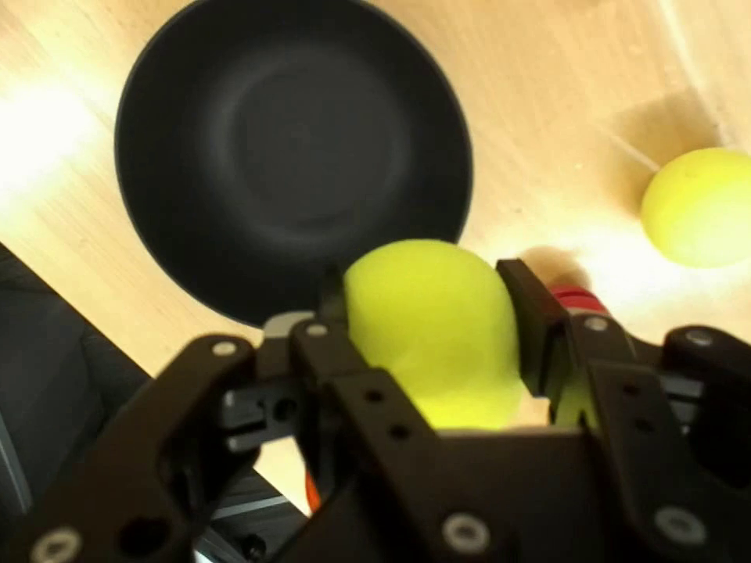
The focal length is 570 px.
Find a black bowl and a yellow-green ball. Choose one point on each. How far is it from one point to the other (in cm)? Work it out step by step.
Black bowl: at (294, 143), depth ≈ 32.5 cm
Yellow-green ball: at (712, 206), depth ≈ 28.0 cm
Gap across the image ≈ 21.1 cm
Depth gap = 32.5 - 28.0 = 4.5 cm
Total distance = √(gap across the image² + depth gap²) = √(21.1² + 4.5²) = 21.6 cm
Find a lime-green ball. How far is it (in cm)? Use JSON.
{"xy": [430, 311], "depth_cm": 14.1}
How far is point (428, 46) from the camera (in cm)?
29.9
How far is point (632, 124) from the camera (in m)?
0.300
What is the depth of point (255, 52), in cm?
30.2
